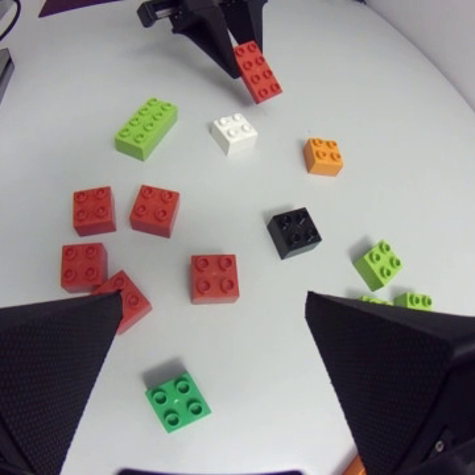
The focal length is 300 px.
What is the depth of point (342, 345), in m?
0.083
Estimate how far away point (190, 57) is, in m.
0.354
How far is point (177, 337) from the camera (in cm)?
19.7
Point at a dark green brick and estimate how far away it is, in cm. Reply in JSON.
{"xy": [180, 399], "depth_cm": 16.1}
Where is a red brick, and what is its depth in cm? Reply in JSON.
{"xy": [213, 279], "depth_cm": 20.1}
